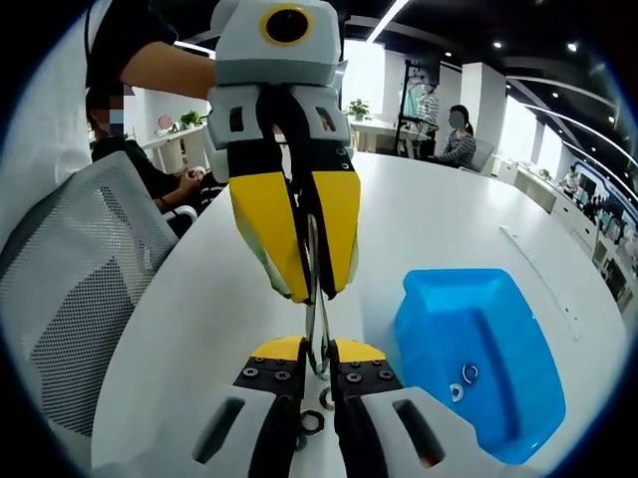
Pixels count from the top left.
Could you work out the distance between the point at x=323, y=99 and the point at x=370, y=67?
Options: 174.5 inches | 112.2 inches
174.5 inches
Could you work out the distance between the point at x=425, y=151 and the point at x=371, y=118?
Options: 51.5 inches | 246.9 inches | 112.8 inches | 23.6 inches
51.5 inches
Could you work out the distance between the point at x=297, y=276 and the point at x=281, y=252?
0.4 inches
